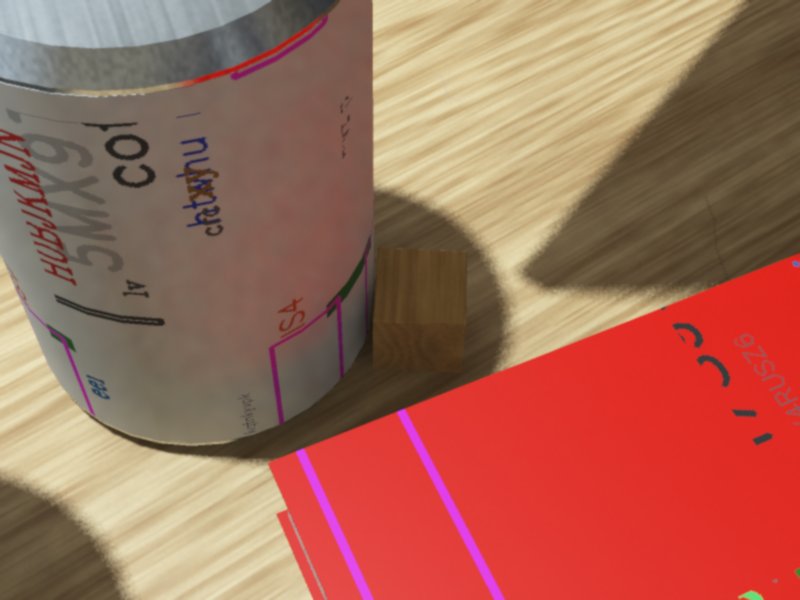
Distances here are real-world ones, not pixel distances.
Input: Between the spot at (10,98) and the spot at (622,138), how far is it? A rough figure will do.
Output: Around 17 cm.
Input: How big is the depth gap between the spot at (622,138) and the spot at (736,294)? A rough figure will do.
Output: Estimated 6 cm.
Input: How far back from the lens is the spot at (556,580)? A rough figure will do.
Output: Depth: 21 cm.
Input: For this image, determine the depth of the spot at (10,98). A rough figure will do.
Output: The spot at (10,98) sits about 17 cm away.
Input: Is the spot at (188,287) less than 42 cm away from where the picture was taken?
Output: yes
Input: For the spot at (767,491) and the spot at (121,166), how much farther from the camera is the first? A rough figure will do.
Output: Something like 5 cm.
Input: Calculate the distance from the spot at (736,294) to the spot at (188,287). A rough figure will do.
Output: Just about 11 cm.
